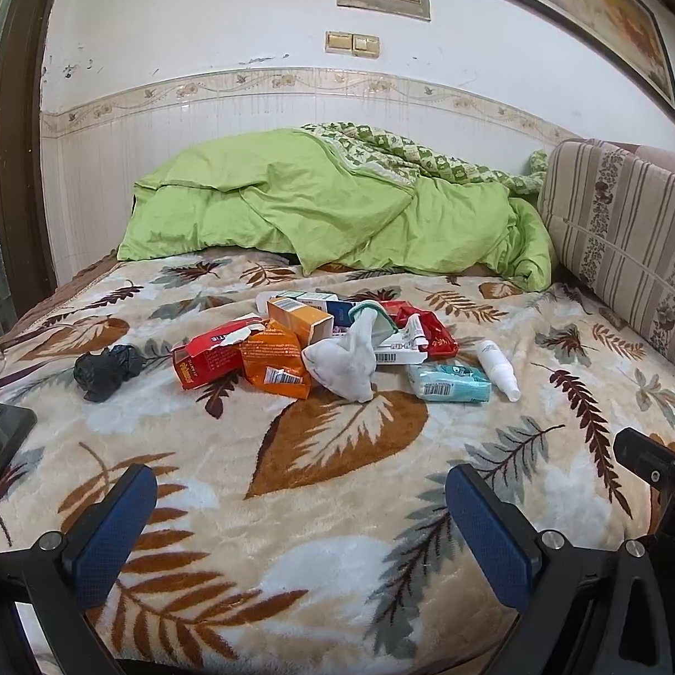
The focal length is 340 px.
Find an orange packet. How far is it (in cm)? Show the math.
Pixel: (274, 364)
Edges: (263, 328), (283, 395)
Apparent size = sqrt((283 - 263)^2 + (395 - 328)^2) = 70 px
Actual size: about 6.3 cm
Depth = focal length * actual size / apparent size = 340 * 6.3 / 70 = 30.6 cm
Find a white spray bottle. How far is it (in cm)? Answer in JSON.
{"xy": [497, 362], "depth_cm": 32.9}
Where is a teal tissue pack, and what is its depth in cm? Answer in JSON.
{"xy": [448, 382], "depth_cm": 28.7}
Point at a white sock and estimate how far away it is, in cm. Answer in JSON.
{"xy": [348, 362], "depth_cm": 28.1}
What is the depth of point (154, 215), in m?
0.707
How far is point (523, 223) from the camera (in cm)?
70.6
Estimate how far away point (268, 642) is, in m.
0.134
